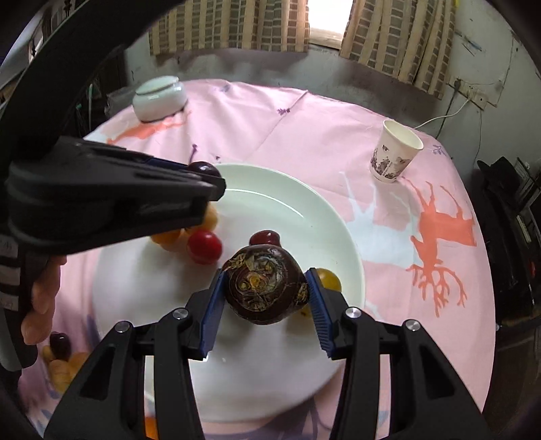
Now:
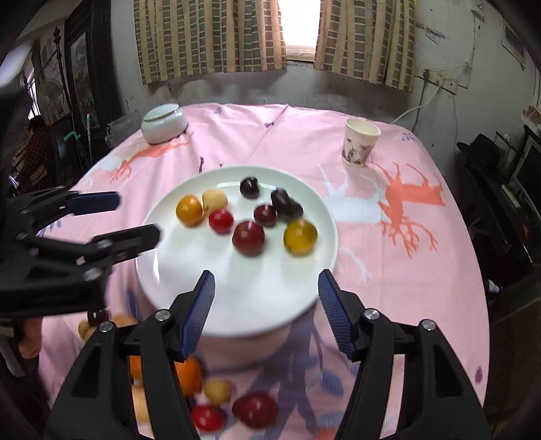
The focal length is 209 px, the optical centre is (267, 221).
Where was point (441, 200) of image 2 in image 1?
[473, 238]
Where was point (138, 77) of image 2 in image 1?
[145, 47]
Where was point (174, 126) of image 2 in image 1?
[170, 102]
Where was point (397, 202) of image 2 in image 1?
[431, 238]
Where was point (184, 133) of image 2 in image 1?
[182, 111]
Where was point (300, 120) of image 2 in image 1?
[322, 111]
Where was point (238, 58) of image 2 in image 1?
[255, 34]
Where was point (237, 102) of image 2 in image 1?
[249, 81]
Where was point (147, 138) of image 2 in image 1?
[138, 114]
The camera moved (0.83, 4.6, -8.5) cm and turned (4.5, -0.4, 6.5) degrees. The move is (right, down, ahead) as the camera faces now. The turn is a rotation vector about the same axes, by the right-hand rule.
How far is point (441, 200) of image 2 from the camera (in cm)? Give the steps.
Match in image 1: (473, 238)
Lens distortion: too large to triangulate
Depth ~ 29.2 cm
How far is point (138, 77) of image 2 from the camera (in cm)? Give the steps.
Match in image 1: (145, 47)
Lens distortion: too large to triangulate
Depth ~ 100.5 cm
